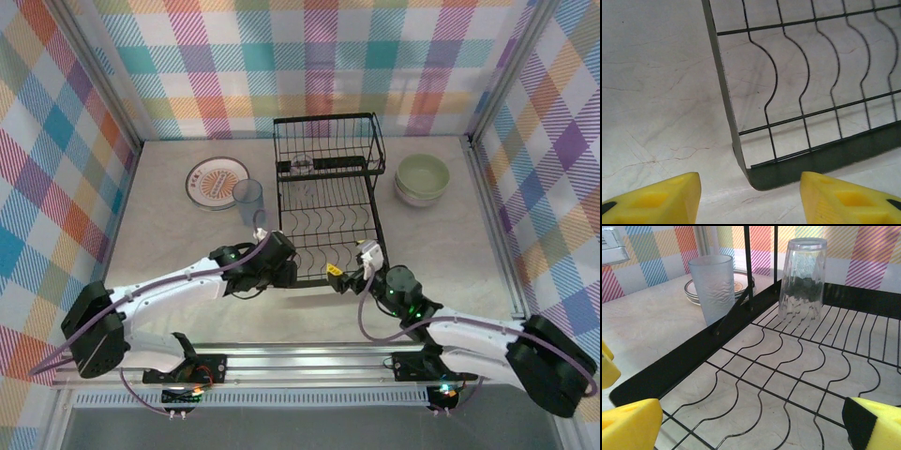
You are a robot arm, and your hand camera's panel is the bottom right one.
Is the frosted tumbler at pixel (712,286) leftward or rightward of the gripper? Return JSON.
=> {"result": "left"}
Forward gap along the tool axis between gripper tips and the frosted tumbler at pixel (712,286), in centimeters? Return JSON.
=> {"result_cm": 26.8}
